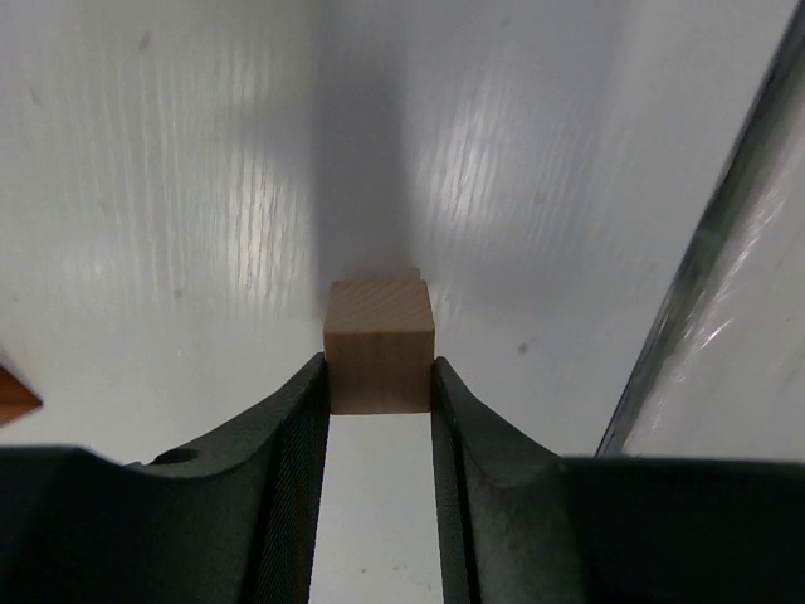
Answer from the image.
> Give your best guess for how wide the pale bevelled wooden block seen at (379,324) is.
[A] 0.7cm
[B] 2.9cm
[C] 1.4cm
[D] 6.1cm
B
